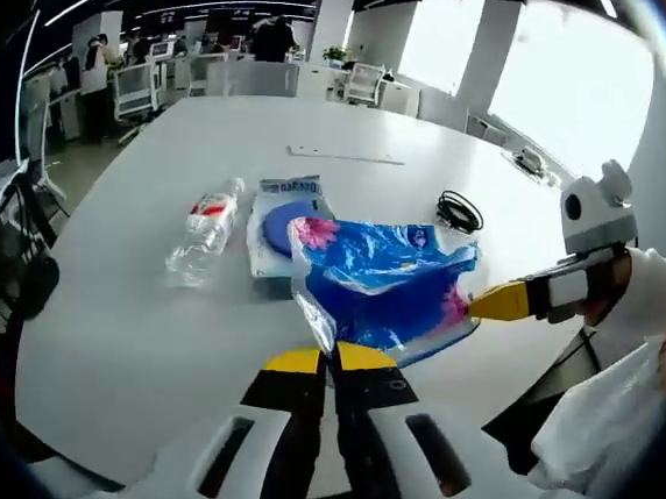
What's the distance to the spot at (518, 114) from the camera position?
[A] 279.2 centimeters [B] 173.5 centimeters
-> B
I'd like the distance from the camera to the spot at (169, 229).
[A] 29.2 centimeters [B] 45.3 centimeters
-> A
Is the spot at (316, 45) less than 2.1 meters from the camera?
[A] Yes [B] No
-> B
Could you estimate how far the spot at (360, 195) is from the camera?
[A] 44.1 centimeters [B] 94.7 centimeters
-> A
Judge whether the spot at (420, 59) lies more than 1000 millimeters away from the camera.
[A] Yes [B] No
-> A
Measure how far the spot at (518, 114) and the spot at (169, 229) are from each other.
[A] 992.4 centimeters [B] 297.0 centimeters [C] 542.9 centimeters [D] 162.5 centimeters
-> B
